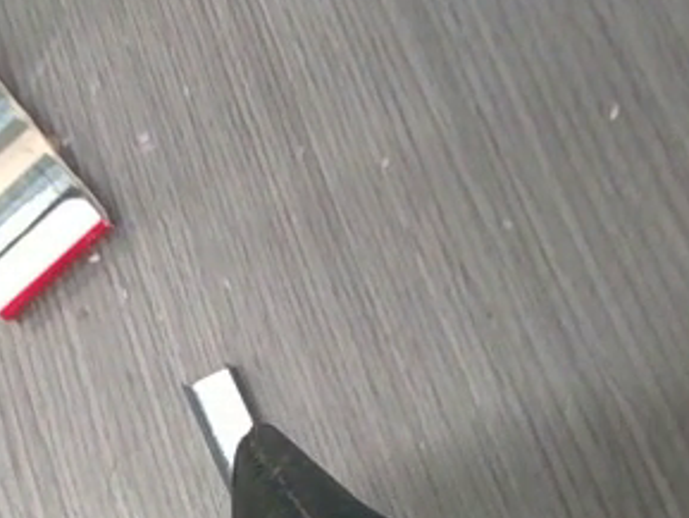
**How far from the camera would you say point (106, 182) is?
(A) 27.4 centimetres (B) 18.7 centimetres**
A

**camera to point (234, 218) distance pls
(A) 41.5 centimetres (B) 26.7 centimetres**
B

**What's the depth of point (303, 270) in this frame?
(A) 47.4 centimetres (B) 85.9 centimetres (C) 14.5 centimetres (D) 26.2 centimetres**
D

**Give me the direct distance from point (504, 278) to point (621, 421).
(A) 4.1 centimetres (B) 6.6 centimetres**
A

